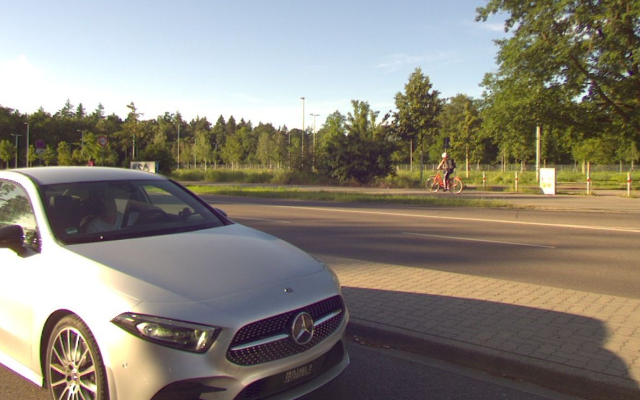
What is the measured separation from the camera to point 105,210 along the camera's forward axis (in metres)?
4.69

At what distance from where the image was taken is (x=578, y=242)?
9.78 metres

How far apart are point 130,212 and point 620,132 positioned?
43.9 m

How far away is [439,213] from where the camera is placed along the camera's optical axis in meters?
16.5

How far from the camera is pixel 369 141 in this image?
32029 mm

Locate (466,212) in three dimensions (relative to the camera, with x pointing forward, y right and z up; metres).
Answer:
(16.89, 4.39, -0.34)

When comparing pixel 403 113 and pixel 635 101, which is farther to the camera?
pixel 635 101

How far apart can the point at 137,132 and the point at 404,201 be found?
29717 mm

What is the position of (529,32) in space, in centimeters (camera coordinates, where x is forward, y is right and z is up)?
(3053, 1166, 913)

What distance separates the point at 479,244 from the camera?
962 centimetres

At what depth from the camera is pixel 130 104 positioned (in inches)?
1751

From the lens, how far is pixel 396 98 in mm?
31569

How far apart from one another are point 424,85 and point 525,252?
76.1 feet

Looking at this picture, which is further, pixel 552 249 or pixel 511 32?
pixel 511 32

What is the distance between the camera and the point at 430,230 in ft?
38.3

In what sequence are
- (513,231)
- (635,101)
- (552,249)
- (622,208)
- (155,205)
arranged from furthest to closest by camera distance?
(635,101)
(622,208)
(513,231)
(552,249)
(155,205)

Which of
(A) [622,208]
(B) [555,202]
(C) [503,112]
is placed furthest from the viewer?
(C) [503,112]

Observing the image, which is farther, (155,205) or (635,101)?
(635,101)

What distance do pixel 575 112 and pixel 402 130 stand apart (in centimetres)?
1274

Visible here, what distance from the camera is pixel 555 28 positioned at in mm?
32235

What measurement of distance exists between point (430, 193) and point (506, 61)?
11.6m

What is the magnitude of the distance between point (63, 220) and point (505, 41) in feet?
112

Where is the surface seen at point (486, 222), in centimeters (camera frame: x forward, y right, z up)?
(1304, 385, -49)
